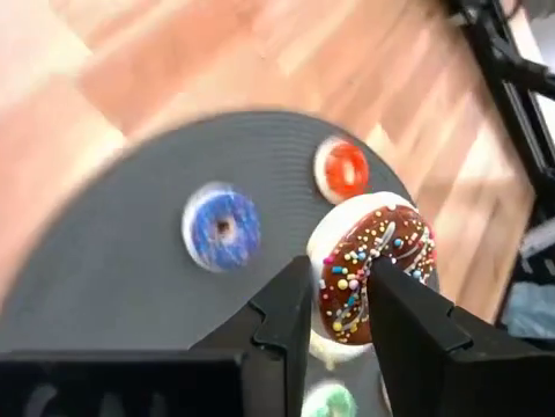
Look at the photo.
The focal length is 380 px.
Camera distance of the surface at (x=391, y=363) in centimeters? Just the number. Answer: 8.0
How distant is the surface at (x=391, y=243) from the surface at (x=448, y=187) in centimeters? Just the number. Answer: 33.9
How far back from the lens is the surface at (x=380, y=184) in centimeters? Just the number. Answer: 33.8
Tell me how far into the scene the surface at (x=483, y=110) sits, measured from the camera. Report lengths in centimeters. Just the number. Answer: 45.2
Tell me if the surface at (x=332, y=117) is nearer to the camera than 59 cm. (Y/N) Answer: Y
